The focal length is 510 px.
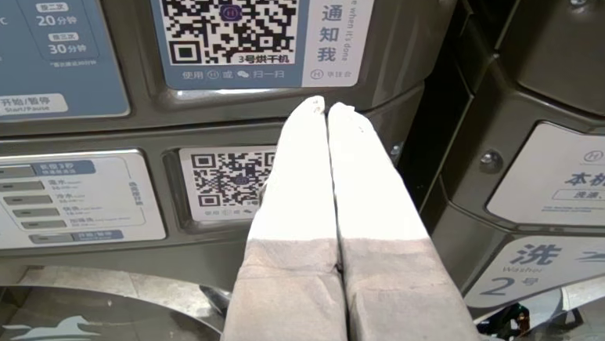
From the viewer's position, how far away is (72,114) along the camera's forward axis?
264mm

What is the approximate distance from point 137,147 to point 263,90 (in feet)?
0.275

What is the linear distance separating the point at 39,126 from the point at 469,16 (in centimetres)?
29.2

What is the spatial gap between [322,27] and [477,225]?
0.831 feet

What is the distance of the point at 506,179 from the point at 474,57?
3.63 inches

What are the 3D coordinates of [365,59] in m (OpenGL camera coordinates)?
(0.034, 0.060, -0.274)

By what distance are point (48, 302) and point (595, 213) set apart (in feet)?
1.681

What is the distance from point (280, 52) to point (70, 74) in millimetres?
105

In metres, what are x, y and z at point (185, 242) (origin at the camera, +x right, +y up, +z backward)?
(-0.091, -0.056, -0.397)

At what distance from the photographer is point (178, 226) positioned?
376 millimetres

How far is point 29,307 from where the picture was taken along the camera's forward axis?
525 mm

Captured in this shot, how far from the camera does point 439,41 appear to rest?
30.0cm

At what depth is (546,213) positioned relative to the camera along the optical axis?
1.320 ft

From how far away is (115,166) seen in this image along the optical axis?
30.6 cm

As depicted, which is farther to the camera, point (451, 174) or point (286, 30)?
point (451, 174)

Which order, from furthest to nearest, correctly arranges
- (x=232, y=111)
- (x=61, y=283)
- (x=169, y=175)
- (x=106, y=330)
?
(x=106, y=330) → (x=61, y=283) → (x=169, y=175) → (x=232, y=111)

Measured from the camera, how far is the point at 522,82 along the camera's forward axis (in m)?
0.320

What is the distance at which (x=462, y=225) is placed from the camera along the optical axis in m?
0.441

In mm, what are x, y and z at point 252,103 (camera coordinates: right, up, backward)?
(-28, 38, -285)

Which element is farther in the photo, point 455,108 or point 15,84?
point 455,108

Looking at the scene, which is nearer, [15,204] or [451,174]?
[15,204]

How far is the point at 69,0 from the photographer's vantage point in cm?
21.2

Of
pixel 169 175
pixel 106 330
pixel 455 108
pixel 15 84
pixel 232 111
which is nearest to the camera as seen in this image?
pixel 15 84
